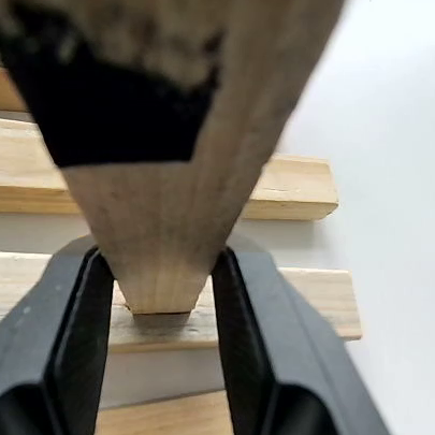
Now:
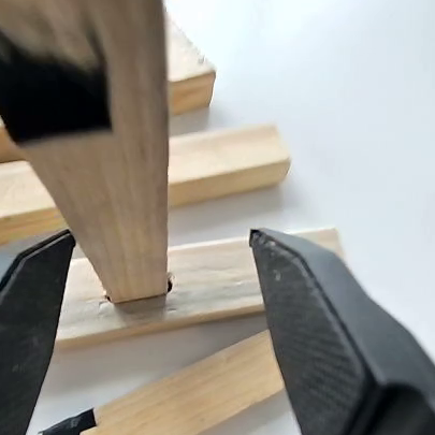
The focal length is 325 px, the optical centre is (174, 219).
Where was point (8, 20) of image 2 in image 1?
moved
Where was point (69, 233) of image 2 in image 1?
on the gripper
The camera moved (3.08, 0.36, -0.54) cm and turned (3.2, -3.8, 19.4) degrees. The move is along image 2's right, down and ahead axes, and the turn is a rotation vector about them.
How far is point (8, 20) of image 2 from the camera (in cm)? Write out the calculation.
Match in image 1: it moved, so can't triangulate
Depth by eye ≈ 3.7 cm
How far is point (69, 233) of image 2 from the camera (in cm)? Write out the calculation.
Match in image 1: it moves with the camera, so can't triangulate
Depth by eye ≈ 9.4 cm
